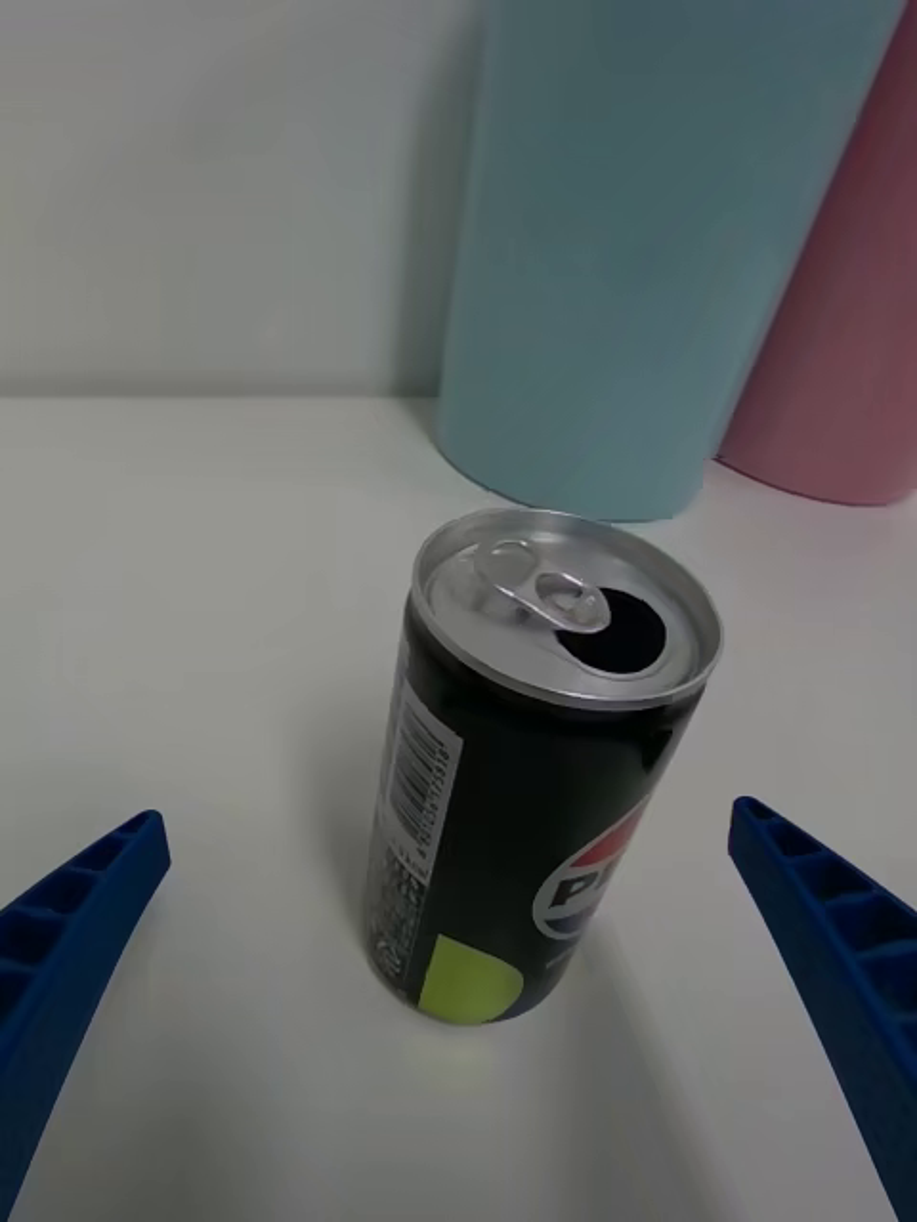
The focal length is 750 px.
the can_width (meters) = 0.047
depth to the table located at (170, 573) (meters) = 0.285
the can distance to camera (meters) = 0.115
